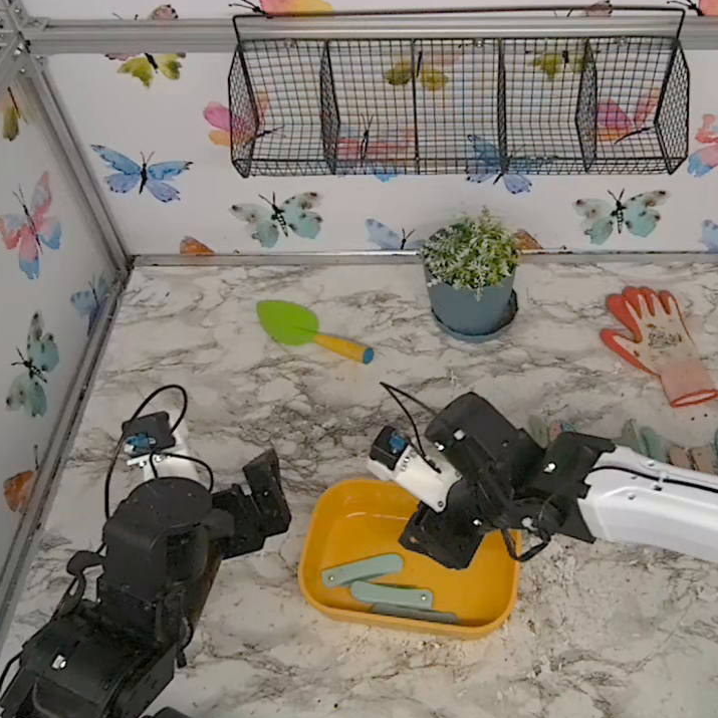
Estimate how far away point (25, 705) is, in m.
0.479
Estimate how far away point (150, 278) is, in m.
1.212
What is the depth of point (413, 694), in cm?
82.2
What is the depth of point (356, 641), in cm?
85.7
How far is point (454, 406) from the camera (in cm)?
69.7
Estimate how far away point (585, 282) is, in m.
1.212
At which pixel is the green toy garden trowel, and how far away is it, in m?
(285, 320), 1.158 m
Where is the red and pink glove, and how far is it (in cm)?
(666, 347), 110.3 cm
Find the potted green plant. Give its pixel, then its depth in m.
(474, 260), 1.014 m
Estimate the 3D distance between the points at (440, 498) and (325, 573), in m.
0.236
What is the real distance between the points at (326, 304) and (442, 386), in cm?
23.7
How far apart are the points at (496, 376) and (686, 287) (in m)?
0.357
